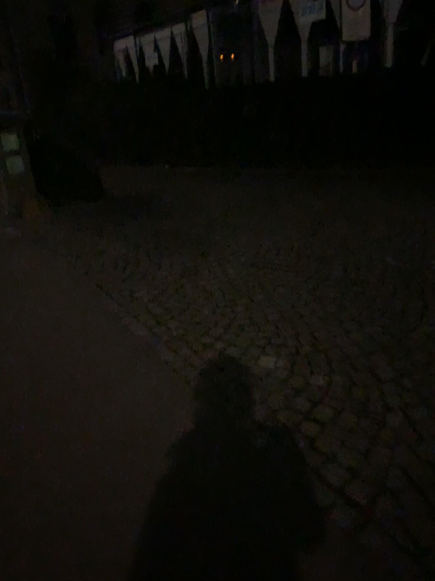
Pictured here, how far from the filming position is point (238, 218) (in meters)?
4.85

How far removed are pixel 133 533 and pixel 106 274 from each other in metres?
2.26

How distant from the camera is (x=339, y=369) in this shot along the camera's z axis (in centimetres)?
229

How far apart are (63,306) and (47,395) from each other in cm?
95

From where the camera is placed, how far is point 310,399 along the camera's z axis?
2115mm

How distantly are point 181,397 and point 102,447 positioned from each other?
417 mm

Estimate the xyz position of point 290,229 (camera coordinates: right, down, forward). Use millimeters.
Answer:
(674, -503, 4406)

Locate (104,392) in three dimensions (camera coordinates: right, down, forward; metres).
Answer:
(-0.52, 0.50, 2.24)

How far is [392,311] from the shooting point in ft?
9.16

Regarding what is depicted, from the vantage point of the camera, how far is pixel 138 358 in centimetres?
248

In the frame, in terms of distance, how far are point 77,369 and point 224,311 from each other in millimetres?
939

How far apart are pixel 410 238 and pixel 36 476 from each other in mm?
3293

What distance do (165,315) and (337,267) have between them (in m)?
1.33

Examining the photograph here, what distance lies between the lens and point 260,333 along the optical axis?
2.65 metres

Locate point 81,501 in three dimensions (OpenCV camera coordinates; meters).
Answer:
(-0.47, 0.76, 1.69)

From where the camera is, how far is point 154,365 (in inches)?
95.2

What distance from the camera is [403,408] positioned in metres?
2.01

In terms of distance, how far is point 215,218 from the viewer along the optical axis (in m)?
4.89
